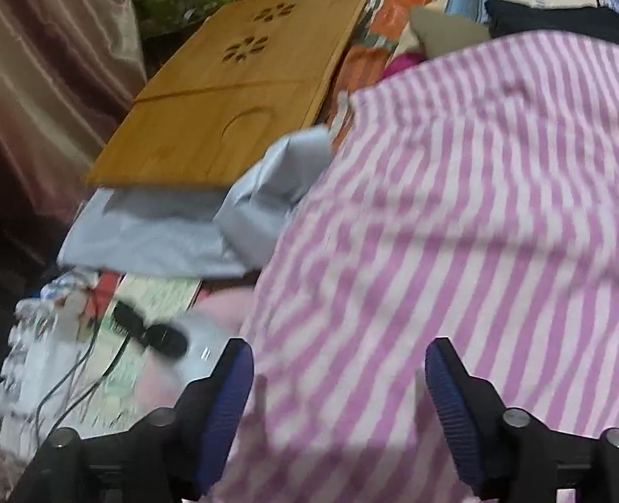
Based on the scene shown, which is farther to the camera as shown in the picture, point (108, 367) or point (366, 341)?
point (108, 367)

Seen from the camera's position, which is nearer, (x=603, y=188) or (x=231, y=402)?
(x=231, y=402)

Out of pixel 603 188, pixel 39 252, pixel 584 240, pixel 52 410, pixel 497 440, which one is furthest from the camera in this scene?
pixel 39 252

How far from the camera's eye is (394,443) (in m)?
0.124

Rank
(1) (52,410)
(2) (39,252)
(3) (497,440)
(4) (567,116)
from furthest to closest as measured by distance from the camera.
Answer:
1. (2) (39,252)
2. (1) (52,410)
3. (4) (567,116)
4. (3) (497,440)

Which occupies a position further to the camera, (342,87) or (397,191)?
(342,87)

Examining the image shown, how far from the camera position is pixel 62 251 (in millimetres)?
551

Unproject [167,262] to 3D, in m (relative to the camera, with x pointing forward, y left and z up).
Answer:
(0.441, 0.181, -0.013)

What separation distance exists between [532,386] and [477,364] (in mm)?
27

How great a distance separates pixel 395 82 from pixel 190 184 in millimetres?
241

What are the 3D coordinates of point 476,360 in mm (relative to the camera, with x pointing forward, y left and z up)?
(138, -70, -46)

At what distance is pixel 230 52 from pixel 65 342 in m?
0.503

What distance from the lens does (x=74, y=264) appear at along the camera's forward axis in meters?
0.523

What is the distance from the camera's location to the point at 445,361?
3.85 inches

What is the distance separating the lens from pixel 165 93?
19.81 inches

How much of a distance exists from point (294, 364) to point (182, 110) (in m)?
0.434

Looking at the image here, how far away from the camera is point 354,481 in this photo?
12.0cm

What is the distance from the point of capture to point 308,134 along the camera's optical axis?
0.309 meters

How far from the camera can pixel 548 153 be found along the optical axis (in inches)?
7.54

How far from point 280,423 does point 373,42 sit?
2.243 feet

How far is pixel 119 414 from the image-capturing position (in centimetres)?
36.7

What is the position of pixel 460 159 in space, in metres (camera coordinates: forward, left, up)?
(0.203, -0.091, 0.056)

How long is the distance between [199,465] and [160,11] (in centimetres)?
158.2
